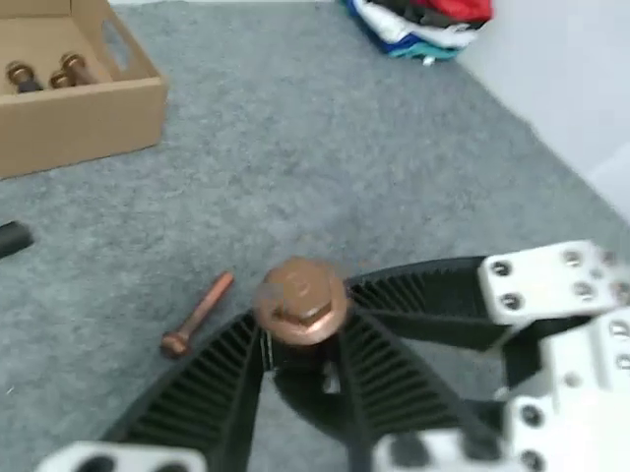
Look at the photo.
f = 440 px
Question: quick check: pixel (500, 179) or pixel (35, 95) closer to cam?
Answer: Pixel (35, 95) is closer to the camera.

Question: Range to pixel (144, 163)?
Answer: Around 36.2 centimetres.

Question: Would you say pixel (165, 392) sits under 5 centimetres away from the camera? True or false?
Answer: false

